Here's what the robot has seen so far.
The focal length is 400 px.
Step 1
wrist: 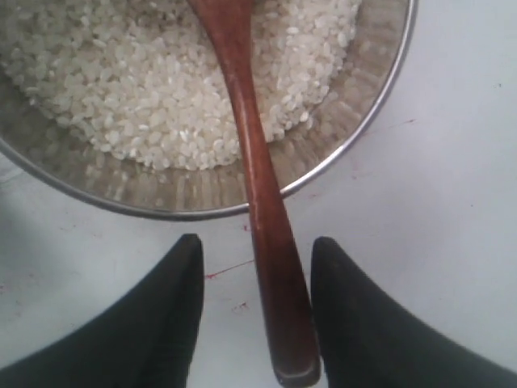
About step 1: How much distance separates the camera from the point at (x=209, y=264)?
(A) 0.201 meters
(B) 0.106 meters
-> (A)
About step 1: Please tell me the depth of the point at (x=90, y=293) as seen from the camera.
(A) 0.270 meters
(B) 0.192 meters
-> (B)
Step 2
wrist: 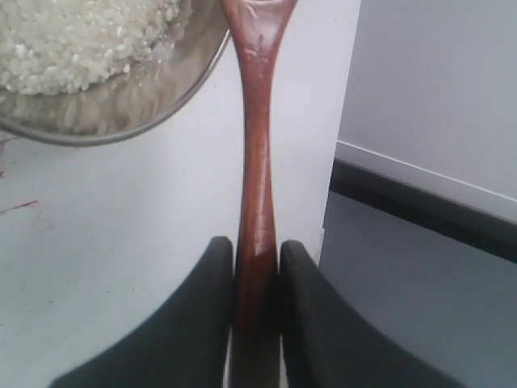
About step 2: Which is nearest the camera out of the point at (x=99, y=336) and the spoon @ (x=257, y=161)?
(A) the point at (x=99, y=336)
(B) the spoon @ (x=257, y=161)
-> (B)
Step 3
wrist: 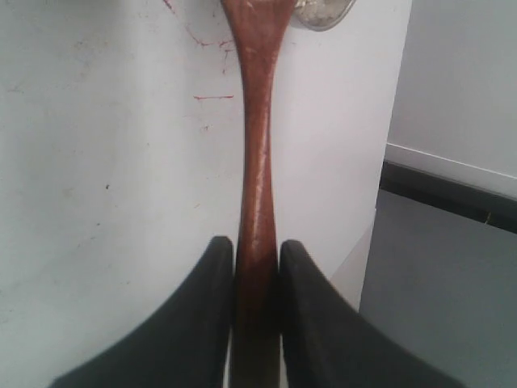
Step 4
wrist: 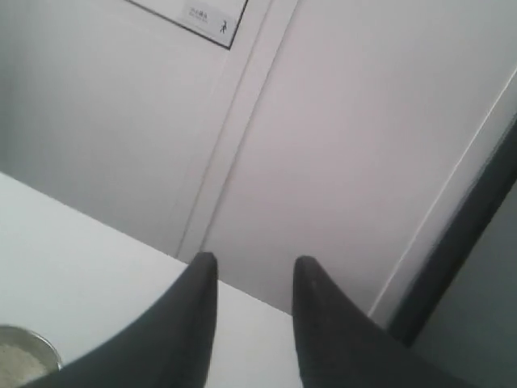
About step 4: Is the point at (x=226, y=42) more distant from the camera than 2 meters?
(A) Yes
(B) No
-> (B)
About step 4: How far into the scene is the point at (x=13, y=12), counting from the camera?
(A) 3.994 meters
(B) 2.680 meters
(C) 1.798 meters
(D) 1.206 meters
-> (D)
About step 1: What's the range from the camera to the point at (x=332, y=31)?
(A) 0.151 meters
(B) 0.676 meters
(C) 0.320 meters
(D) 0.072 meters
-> (A)
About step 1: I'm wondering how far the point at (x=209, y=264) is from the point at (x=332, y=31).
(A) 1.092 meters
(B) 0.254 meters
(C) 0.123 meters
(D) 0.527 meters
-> (C)
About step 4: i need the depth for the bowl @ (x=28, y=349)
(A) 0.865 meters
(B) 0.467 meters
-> (B)
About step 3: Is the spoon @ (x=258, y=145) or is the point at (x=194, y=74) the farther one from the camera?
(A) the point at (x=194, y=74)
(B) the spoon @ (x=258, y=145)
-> (A)
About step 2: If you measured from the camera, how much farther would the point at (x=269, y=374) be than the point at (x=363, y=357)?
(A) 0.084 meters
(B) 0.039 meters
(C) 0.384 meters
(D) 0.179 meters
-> (B)
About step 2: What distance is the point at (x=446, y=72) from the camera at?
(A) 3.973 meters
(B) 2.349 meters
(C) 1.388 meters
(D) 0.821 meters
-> (D)
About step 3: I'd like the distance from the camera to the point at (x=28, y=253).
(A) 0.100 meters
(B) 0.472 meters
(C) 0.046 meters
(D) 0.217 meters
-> (D)
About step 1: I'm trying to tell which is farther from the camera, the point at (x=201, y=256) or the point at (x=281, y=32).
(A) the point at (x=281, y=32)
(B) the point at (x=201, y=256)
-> (A)
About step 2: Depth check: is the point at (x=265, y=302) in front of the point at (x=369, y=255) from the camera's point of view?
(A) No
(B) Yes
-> (B)
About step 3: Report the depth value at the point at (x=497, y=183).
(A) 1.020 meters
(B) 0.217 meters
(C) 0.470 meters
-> (A)
